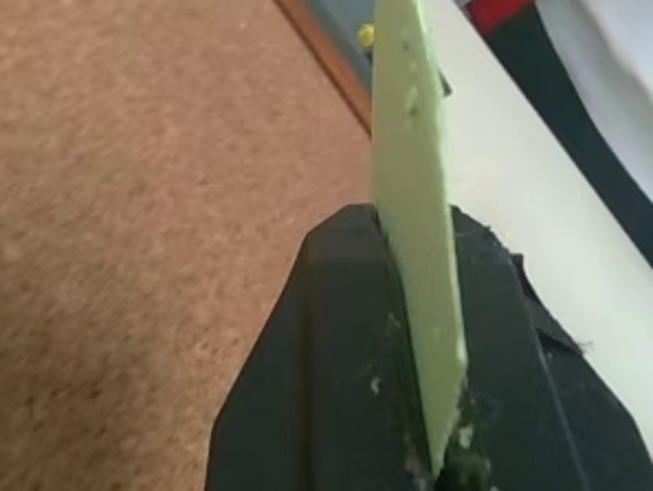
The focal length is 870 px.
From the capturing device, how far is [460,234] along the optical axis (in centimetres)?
7.8

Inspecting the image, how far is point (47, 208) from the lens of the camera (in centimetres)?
15.9

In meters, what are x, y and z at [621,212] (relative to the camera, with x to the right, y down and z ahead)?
(0.246, -0.028, 0.726)

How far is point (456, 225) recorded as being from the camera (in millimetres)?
79

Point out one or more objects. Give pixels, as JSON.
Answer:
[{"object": "paper", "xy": [407, 131]}]

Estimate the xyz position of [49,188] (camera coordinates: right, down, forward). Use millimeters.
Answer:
(-52, -11, 163)

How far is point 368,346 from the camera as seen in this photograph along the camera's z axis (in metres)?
0.07

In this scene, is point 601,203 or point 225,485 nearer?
point 225,485

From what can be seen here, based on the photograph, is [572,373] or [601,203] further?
[601,203]

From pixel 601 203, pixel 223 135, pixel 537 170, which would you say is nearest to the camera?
pixel 223 135

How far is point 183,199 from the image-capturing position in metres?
0.20

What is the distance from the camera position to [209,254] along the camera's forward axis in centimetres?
19.2

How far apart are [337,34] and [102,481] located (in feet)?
0.80

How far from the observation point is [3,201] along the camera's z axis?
152mm

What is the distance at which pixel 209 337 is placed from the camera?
17.8 centimetres

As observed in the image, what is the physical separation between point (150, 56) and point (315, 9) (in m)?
0.15
